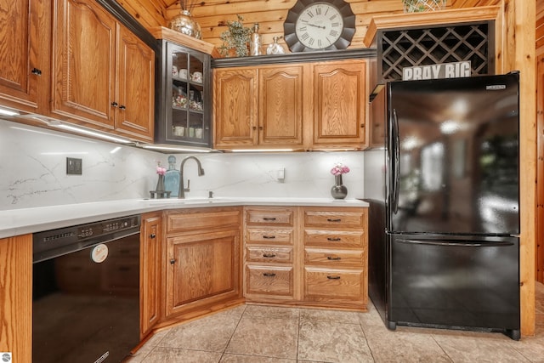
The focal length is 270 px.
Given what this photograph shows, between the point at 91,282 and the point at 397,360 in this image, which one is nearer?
the point at 91,282

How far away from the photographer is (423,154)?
1.80 m

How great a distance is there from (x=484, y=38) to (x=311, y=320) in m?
2.56

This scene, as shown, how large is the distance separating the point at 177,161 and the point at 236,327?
5.89 ft

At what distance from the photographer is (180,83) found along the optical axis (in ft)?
7.89

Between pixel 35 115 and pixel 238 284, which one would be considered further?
pixel 238 284

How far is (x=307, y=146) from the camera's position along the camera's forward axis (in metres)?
2.49

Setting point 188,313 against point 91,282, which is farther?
point 188,313

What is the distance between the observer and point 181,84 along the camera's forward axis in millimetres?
2412

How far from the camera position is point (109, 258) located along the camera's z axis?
140cm

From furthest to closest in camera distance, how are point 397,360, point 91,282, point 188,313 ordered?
point 188,313 → point 397,360 → point 91,282

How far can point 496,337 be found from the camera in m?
1.80

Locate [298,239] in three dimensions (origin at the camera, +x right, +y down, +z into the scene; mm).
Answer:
(220, 474, 2199)

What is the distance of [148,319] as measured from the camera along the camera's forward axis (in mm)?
1745

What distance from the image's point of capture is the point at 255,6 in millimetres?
2928

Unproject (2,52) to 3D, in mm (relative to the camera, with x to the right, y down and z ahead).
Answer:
(-1169, -560, 1162)

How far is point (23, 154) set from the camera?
1545mm

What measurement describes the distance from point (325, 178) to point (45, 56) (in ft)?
7.49

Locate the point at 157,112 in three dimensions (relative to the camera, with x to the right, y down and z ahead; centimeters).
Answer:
(-98, -59, 229)

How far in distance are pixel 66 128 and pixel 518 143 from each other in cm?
290

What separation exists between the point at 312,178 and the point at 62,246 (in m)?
2.12

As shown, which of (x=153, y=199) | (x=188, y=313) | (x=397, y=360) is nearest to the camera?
(x=397, y=360)

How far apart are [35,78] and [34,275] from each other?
3.10 ft
